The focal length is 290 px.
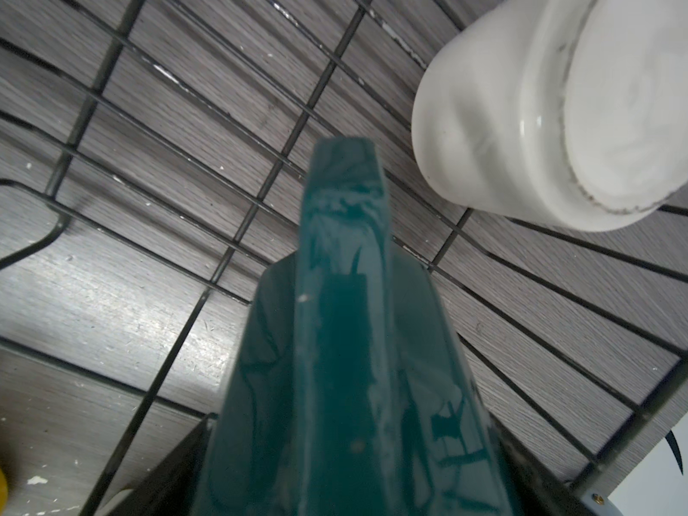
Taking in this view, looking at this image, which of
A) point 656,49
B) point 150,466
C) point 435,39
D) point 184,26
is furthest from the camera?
point 150,466

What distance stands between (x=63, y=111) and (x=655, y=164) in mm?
246

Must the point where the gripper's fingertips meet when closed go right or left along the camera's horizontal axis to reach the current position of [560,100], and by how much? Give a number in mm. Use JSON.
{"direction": "right", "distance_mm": 61}

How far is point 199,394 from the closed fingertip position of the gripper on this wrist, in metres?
0.153

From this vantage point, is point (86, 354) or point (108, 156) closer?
point (108, 156)

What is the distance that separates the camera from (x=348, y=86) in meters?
0.165

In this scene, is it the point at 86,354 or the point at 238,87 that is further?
the point at 86,354

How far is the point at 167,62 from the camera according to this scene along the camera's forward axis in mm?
147

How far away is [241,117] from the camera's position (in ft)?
0.523

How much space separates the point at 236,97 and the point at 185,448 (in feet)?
0.497

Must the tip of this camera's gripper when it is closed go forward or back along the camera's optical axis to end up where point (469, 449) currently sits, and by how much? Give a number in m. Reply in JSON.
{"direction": "back", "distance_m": 0.036}

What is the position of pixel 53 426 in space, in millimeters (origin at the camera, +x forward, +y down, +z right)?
(190, 104, -190)

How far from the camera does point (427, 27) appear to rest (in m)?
0.165

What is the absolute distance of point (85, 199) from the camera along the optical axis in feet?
0.515

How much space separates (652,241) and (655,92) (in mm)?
236

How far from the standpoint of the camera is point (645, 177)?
9.2 cm

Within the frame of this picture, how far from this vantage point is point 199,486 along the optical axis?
2.21 inches

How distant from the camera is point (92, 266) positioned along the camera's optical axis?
0.168 metres

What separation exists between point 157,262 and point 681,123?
0.771 feet

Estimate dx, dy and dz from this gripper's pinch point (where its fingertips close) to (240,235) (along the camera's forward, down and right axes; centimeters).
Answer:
(8.1, -6.4, -6.3)

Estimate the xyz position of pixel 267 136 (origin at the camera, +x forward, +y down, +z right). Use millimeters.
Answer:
(164, -64, -43)

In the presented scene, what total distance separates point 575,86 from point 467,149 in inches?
1.43

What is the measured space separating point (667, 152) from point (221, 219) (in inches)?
7.61

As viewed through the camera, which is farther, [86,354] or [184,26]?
[86,354]

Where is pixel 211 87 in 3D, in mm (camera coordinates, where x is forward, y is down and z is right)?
(153, -84, -69)

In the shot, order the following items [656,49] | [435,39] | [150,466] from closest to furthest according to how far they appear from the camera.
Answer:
[656,49] → [435,39] → [150,466]

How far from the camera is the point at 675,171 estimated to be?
0.094 meters
